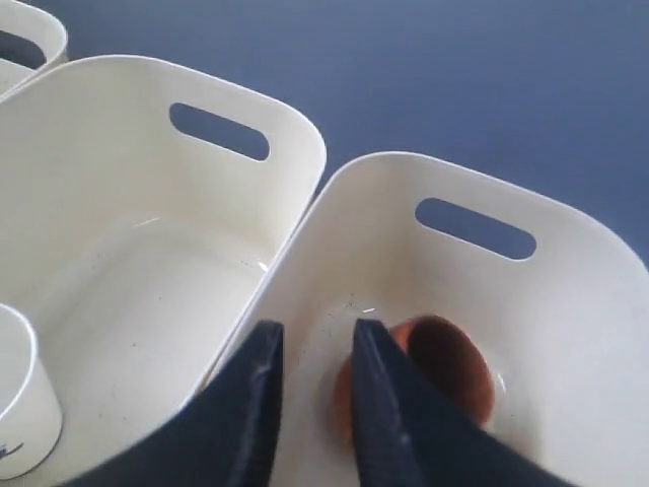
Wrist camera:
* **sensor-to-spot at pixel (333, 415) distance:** 0.33 metres
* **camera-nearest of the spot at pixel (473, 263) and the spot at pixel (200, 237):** the spot at pixel (473, 263)
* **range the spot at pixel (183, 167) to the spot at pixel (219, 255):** 0.08 metres
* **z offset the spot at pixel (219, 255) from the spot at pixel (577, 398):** 0.14 metres
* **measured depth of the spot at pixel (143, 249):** 0.40 metres
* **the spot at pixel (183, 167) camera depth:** 0.39 metres
